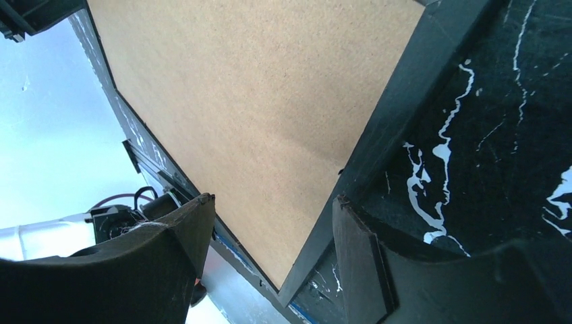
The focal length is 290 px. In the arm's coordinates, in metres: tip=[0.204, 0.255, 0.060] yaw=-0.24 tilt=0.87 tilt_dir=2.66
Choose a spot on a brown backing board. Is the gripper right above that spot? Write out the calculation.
Brown backing board: pixel (251, 80)
Where the gripper would land: (326, 165)
Error right in the picture: about -0.064 m
Error up in the picture: about 0.032 m
Picture right, in the arm's axes = (cos(yaw), sin(yaw)) = (cos(-0.24), sin(-0.24)) = (0.971, -0.238)
Picture up, in the arm's axes = (-sin(yaw), cos(yaw)) = (0.238, 0.971)
Move = error right * picture right + error up * picture up = -0.064 * (0.971, -0.238) + 0.032 * (0.238, 0.971) = (-0.055, 0.046) m
New position = tip + move = (0.204, 0.255) + (-0.055, 0.046) = (0.149, 0.301) m
Distance to move = sqrt((-0.055)^2 + 0.046^2) = 0.072 m
Lined up (within 0.02 m)? 0.072 >= 0.02, so no
